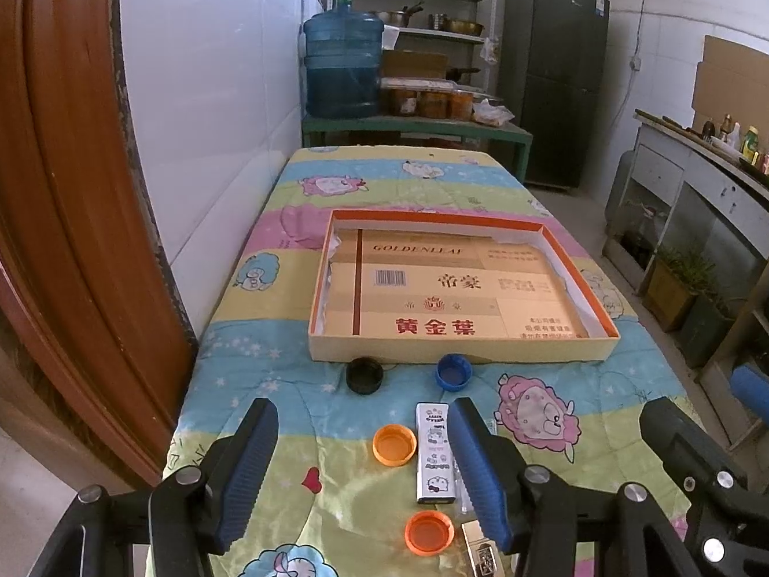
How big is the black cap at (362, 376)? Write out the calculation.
True size ≈ 3.0 cm
Endpoints: (346, 376), (383, 376)
Size in pixels = 383 - 346 = 37 px
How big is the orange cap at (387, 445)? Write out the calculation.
True size ≈ 3.1 cm
Endpoints: (372, 445), (416, 445)
Size in pixels = 416 - 372 = 44 px
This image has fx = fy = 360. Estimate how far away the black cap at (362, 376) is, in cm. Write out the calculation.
Depth = focal length * true size / size in pixels = 360 * 3.0 / 37 = 29.2 cm
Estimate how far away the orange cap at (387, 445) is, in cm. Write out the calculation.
Depth = focal length * true size / size in pixels = 360 * 3.1 / 44 = 25.4 cm
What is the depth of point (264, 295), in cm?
36.9
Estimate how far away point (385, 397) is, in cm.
28.0
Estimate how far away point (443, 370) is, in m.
0.294
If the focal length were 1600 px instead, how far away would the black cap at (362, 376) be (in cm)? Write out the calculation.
Depth = focal length * true size / size in pixels = 1600 * 3.0 / 37 = 129.7 cm
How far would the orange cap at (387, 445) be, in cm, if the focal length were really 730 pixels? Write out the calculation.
Depth = focal length * true size / size in pixels = 730 * 3.1 / 44 = 51.4 cm
